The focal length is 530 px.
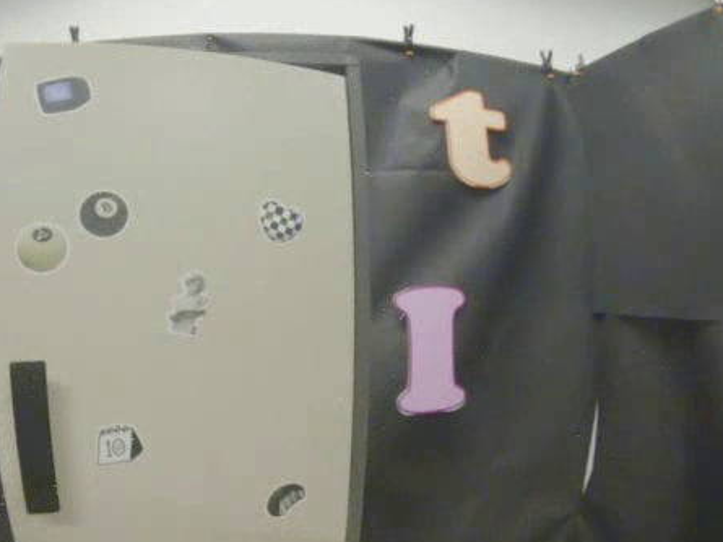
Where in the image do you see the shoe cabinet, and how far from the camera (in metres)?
(181,375), 0.466 metres

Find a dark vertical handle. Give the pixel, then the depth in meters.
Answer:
(34,437), 0.368 meters

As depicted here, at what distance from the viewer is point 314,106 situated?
0.58 metres

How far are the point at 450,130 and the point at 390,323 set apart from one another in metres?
0.60

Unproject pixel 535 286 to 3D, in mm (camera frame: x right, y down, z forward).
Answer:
(461, 28, 1364)

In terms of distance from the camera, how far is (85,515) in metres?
0.39

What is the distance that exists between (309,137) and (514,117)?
101.5 cm

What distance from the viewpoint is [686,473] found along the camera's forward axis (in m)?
1.06

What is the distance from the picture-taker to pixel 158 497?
17.16 inches

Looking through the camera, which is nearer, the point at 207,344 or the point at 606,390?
the point at 207,344

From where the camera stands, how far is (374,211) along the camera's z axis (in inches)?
50.91

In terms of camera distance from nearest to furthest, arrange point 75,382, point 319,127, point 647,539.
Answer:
point 75,382 → point 319,127 → point 647,539

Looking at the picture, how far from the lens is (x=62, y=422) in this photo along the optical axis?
39.3cm

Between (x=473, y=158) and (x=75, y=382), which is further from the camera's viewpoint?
(x=473, y=158)

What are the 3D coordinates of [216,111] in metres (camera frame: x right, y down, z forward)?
(-0.137, -0.194, 0.514)

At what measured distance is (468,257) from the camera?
4.302ft

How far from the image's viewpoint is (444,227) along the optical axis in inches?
52.17

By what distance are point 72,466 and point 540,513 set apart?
4.391 ft

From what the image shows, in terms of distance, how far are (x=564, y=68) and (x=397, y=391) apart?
124.4 cm
